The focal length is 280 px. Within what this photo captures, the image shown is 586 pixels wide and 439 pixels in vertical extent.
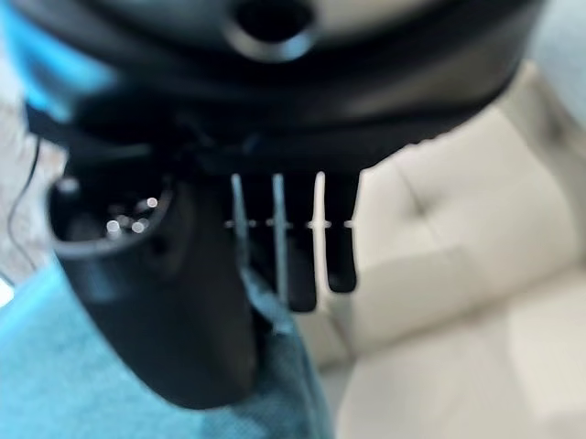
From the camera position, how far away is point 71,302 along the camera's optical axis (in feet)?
0.335

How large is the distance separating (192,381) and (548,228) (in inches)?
19.23

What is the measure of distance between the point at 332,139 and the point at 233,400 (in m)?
0.075

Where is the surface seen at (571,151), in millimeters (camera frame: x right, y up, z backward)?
(376, 105, -366)

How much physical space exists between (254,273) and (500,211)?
1.402 ft

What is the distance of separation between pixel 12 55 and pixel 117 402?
0.325 ft

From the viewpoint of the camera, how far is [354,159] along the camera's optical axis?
7.3 centimetres

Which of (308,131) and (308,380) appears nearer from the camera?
(308,131)

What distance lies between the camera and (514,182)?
386mm

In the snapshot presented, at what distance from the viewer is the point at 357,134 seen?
0.062 m

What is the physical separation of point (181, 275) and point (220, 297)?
1.3cm

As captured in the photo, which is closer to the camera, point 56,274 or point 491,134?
point 56,274

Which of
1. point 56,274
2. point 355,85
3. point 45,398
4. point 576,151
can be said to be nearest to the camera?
point 355,85

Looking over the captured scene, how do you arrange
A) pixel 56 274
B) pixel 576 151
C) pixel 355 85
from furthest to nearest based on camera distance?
pixel 576 151, pixel 56 274, pixel 355 85

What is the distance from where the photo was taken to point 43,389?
8.1cm

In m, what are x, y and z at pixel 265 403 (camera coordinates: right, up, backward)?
(-0.008, -0.052, -0.083)

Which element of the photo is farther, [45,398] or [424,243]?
[424,243]

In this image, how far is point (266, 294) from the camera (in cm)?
9.5

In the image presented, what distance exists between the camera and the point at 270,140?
0.060 meters

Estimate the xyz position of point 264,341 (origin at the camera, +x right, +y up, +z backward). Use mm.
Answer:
(-9, -35, -87)

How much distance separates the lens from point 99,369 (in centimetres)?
9.6

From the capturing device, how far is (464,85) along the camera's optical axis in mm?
56

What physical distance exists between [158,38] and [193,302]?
1.97 inches
